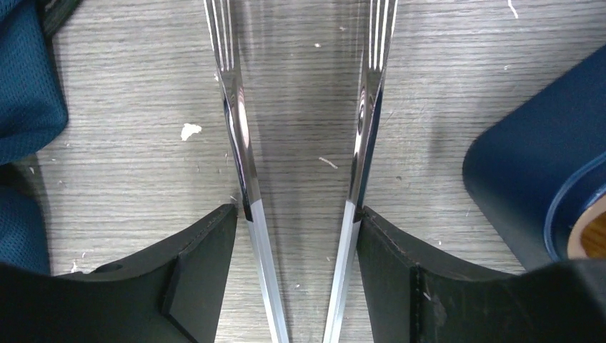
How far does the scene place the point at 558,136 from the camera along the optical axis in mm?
102

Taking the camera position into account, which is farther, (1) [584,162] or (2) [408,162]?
(2) [408,162]

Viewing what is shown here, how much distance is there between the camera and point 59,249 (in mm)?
164

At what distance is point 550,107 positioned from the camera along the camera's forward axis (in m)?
0.116

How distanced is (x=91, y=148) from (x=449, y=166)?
6.62 inches

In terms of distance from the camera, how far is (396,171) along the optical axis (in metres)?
0.144

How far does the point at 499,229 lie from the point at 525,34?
0.274 feet

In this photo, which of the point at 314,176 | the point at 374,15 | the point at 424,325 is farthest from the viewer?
the point at 314,176

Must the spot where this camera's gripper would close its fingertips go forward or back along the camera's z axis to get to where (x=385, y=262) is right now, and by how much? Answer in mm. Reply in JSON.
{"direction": "back", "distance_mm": 51}

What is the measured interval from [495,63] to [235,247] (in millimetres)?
145

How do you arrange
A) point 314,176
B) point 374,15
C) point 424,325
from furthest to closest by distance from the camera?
1. point 314,176
2. point 374,15
3. point 424,325

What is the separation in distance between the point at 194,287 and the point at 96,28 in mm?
115

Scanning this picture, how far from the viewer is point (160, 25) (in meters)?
0.127

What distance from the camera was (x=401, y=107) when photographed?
0.134 meters

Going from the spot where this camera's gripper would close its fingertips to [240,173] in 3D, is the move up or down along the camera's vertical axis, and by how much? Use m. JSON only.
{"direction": "up", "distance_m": 0.019}

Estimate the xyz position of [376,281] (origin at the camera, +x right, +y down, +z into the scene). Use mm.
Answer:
(28, 38, 111)

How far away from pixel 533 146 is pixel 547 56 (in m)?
0.048

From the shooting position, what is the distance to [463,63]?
5.03 inches

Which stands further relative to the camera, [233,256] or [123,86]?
[233,256]

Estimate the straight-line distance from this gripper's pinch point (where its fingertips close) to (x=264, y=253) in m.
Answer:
0.028

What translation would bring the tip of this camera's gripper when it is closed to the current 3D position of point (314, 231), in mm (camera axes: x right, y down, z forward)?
(11, 10, 5)

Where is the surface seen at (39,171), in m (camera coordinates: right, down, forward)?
(-0.128, -0.002, 0.150)

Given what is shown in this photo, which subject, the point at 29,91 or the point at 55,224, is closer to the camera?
the point at 29,91

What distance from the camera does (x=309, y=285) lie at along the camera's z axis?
0.541 feet

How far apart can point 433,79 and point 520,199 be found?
0.192ft

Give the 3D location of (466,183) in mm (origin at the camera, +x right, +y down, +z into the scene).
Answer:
(77, 4, 142)

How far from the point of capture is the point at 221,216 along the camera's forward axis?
0.128m
